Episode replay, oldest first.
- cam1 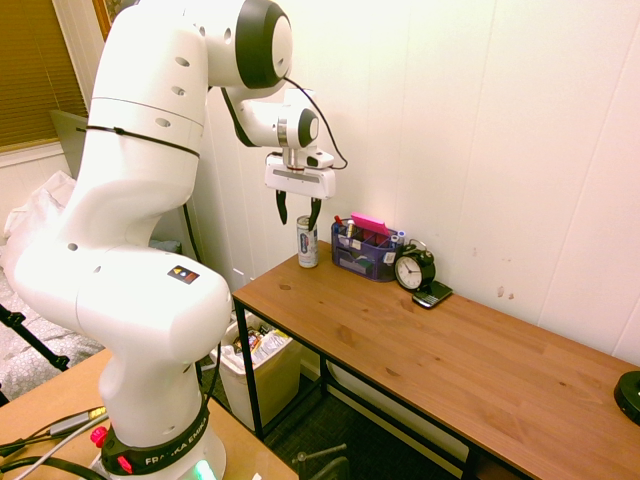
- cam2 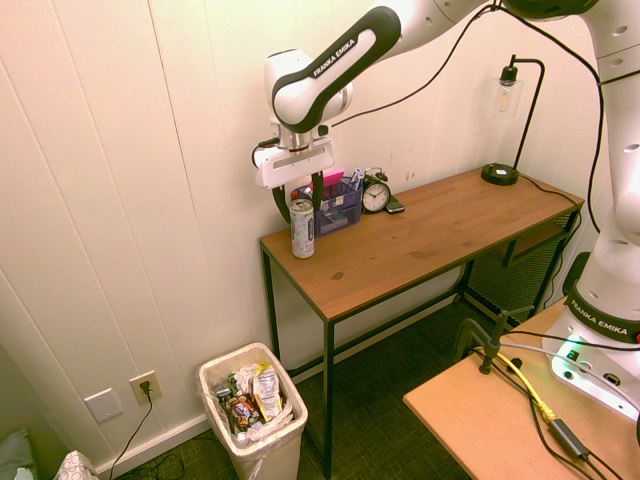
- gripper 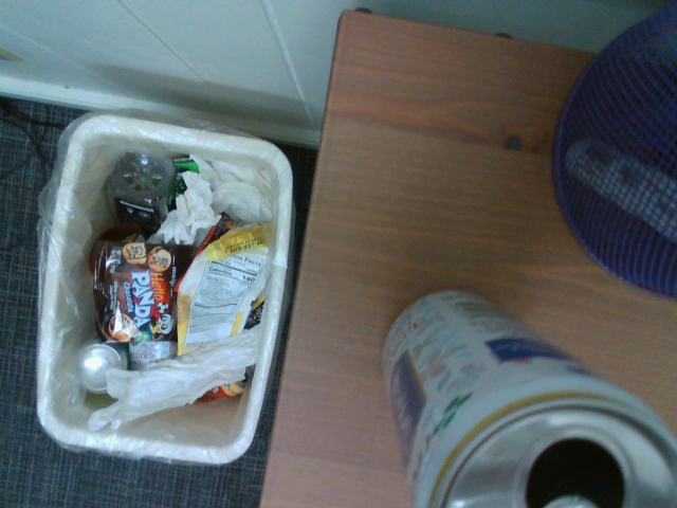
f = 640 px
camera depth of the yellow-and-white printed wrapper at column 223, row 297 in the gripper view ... 66.7 centimetres
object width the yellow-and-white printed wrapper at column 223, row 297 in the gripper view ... 8.7 centimetres
